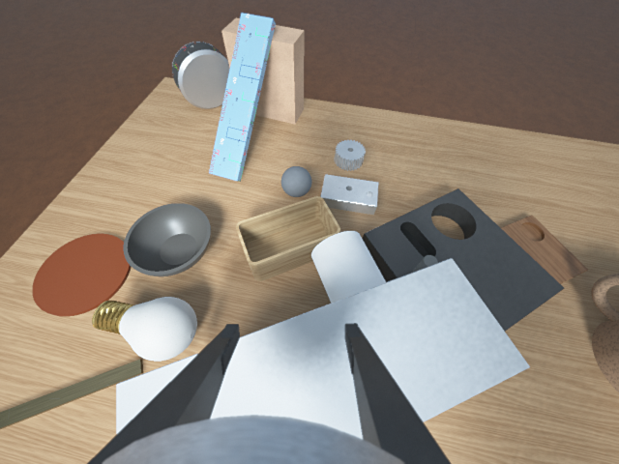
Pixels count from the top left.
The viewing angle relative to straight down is 31°.
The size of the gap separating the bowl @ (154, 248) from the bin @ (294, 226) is 1.1 inches.
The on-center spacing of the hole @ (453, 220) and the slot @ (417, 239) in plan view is 2.1 inches.
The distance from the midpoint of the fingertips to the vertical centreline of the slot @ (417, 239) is 6.8 inches.
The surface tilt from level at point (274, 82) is 90°.
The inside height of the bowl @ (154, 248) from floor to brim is 1.1 inches.
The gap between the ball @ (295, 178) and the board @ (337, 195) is 0.5 inches.
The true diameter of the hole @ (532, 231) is 1.0 inches.
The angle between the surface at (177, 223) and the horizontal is 44°.
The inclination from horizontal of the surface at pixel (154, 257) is 39°.
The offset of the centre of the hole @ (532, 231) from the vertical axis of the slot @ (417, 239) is 5.8 inches.
